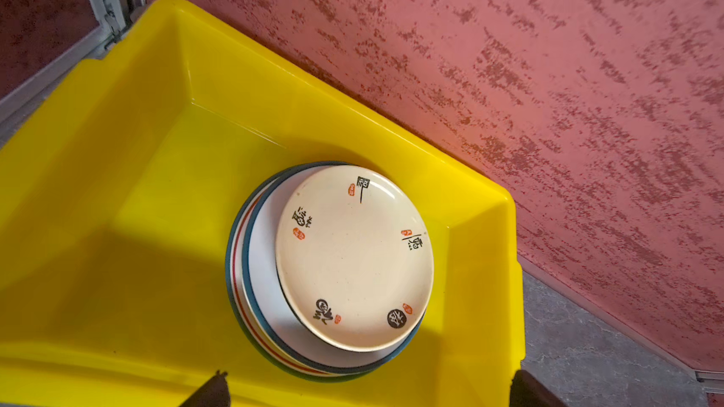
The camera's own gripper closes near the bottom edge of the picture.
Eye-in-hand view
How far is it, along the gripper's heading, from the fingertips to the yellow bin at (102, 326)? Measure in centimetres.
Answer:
9.6 centimetres
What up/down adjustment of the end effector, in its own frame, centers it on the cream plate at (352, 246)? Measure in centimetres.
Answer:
4.7 centimetres down
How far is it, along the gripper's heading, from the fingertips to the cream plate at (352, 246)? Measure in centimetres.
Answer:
16.6 centimetres
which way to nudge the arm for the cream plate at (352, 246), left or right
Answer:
left
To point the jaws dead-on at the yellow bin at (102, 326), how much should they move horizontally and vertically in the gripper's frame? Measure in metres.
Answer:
0.192 metres left / 0.067 metres down
